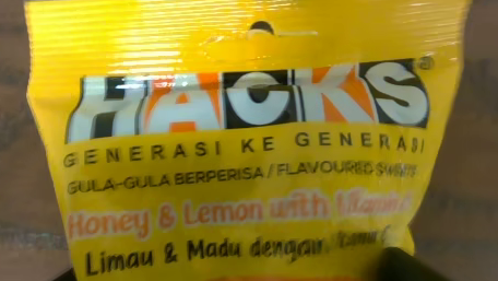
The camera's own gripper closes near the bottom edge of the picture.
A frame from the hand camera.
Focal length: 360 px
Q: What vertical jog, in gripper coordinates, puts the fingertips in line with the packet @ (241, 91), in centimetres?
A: up by 4.7 cm
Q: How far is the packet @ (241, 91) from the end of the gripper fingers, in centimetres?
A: 5.0 cm
